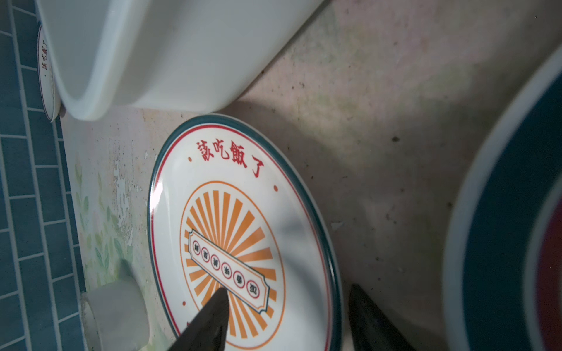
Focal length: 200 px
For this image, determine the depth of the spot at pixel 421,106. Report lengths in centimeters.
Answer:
7.5 cm
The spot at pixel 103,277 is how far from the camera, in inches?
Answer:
14.5 in
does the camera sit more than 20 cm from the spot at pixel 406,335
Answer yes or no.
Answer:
no
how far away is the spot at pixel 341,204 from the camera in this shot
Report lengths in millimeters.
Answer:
96 mm
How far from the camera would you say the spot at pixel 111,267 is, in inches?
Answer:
12.9 in
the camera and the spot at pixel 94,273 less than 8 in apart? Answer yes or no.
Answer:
no
